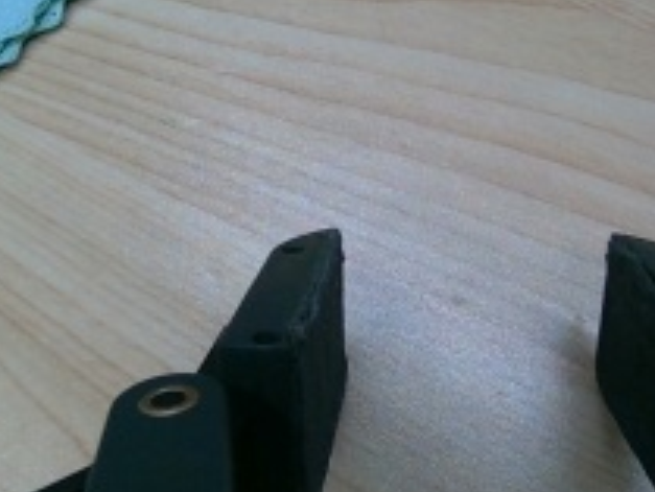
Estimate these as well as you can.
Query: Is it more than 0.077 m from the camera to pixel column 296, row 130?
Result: yes
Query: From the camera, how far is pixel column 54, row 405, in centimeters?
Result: 11.1
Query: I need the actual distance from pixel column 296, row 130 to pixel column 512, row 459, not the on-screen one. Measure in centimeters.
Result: 7.5
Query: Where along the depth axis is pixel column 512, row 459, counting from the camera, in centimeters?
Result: 9.8
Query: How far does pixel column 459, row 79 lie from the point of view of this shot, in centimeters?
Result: 14.0
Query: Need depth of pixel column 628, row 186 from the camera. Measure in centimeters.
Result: 12.1
